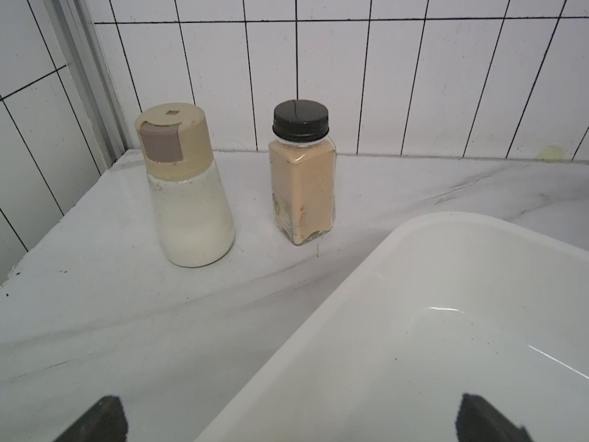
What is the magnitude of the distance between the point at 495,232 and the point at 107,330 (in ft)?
0.845

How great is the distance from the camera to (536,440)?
17.6 centimetres

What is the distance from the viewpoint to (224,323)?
233 mm

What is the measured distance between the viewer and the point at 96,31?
0.387 m

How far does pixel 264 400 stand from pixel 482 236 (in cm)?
16.4

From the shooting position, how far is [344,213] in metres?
0.317

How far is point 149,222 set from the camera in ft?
1.030

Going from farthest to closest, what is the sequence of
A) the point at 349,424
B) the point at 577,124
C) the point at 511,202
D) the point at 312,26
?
the point at 577,124 → the point at 312,26 → the point at 511,202 → the point at 349,424

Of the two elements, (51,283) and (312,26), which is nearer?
(51,283)

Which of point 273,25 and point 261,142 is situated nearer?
point 273,25

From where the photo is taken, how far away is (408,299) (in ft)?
0.745

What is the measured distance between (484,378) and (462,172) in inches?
8.73

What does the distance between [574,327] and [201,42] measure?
0.406 meters

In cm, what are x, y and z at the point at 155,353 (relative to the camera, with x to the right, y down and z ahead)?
(-8.9, 7.9, 21.6)

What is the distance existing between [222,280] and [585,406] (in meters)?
0.226

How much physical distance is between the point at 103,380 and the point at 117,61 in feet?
1.162

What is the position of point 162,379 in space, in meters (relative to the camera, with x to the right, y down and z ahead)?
(-0.080, 0.090, 0.204)

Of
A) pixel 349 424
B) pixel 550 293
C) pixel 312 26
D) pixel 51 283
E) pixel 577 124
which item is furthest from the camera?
pixel 577 124

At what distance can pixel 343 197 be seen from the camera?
338mm

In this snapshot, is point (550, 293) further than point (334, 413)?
Yes

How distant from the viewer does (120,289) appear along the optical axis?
0.255 metres

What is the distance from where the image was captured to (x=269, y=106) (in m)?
0.420

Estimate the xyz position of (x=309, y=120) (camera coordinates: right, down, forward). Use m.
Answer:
(0.010, -0.064, 0.232)
